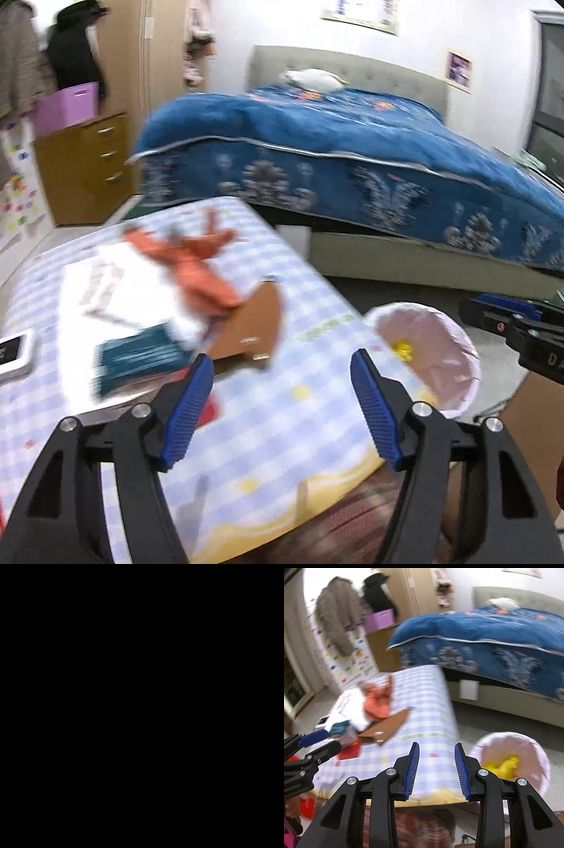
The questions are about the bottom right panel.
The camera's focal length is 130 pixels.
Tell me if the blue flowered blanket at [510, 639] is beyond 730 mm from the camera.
no
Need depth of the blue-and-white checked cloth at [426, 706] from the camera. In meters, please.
around 0.332 m
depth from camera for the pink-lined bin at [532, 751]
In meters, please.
around 0.306 m
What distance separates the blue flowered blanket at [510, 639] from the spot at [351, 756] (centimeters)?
around 58.8 cm
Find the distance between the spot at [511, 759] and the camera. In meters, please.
around 0.390 m
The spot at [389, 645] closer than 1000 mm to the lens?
yes
